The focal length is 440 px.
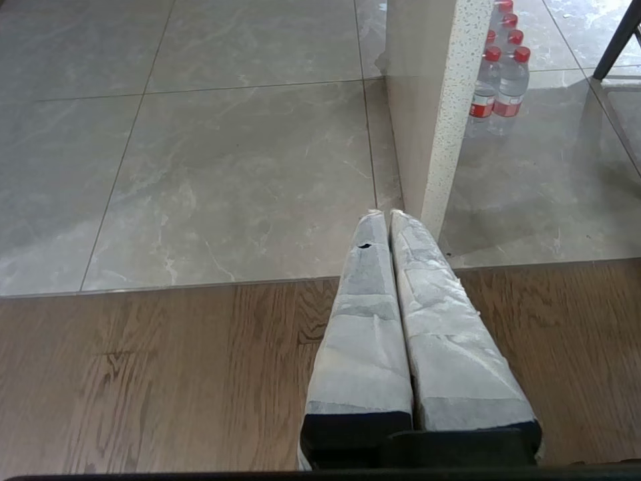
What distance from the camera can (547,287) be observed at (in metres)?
0.820

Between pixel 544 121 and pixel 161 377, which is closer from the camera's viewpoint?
pixel 161 377

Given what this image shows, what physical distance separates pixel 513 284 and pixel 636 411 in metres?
0.289

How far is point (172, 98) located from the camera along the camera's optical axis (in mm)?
1226

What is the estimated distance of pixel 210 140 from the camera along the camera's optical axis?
3.681 ft

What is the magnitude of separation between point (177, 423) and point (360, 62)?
1.033 metres

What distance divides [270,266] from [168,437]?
13.92 inches

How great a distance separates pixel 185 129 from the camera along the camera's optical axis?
1.152 m

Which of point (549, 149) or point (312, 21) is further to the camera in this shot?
point (312, 21)

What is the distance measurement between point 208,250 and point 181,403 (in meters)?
0.312

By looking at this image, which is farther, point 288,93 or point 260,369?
point 288,93

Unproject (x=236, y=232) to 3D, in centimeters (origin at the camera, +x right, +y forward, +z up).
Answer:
(-18.0, 95.2, 1.5)

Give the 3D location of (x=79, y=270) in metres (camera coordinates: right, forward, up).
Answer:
(-0.496, 0.927, -0.064)

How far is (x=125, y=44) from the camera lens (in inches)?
54.93

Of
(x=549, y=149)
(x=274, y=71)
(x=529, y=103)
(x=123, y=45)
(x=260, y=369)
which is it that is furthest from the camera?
(x=123, y=45)

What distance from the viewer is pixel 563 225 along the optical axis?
89.6cm

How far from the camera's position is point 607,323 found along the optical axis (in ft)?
2.530

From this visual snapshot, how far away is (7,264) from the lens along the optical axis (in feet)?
3.123

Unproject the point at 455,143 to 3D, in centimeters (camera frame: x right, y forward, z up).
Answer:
(18.8, 59.7, 13.5)

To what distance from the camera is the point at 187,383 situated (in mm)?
776

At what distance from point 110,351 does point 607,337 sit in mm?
916

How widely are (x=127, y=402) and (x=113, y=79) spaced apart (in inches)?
37.39

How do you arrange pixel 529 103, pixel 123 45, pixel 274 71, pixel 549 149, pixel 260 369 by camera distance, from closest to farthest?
pixel 260 369 < pixel 549 149 < pixel 529 103 < pixel 274 71 < pixel 123 45
